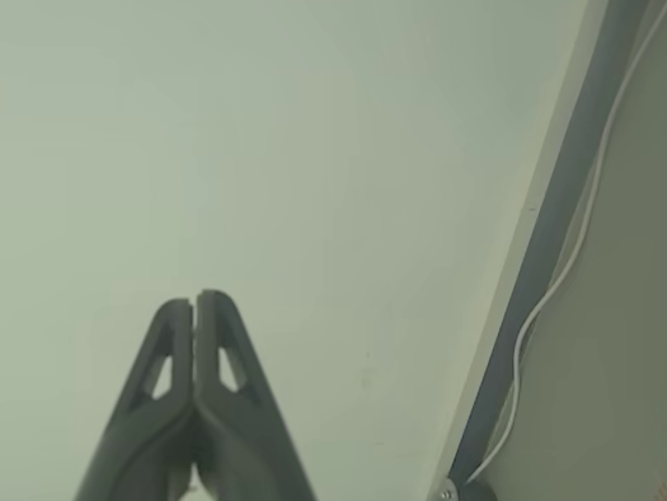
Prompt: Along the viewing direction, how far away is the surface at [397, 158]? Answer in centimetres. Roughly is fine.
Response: 74 centimetres

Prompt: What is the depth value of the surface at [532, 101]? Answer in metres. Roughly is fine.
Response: 0.76 metres

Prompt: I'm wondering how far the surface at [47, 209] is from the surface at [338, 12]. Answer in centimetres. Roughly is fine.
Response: 37 centimetres

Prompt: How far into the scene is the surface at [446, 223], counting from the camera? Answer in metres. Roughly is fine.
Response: 0.80 metres

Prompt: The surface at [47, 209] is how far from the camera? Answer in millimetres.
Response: 636 millimetres

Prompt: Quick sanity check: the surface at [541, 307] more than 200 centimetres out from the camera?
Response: no

